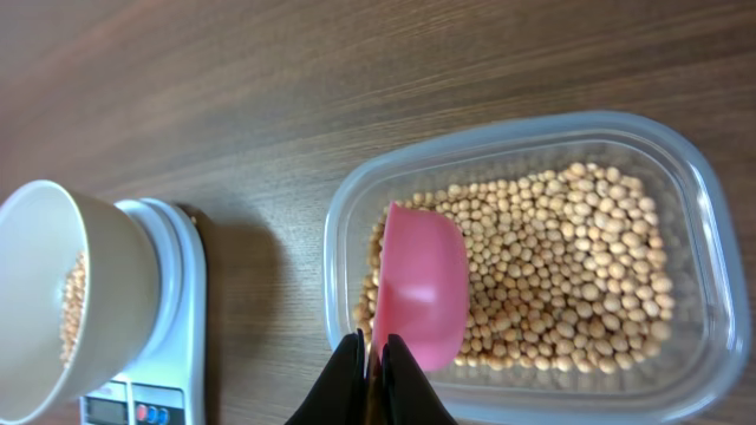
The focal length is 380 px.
1. Compute the lateral displacement of the scale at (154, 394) from the center of the fingertips.
left 182mm
2. How far forward of the tool tip is the bowl at (59, 223), along the tool axis?
roughly 217mm
3. Would lining up on the bowl at (59, 223) mean heading right?
no
4. Forward gap along the gripper's pointing direction between gripper tips and the scale?
roughly 148mm
